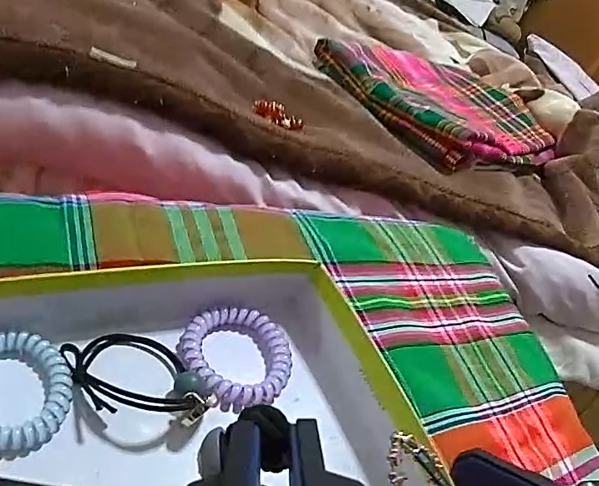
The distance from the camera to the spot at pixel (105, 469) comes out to 6.6 in.
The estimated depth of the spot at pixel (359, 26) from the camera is 38.6 in.
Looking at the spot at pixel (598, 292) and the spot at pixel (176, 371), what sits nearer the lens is the spot at pixel (176, 371).
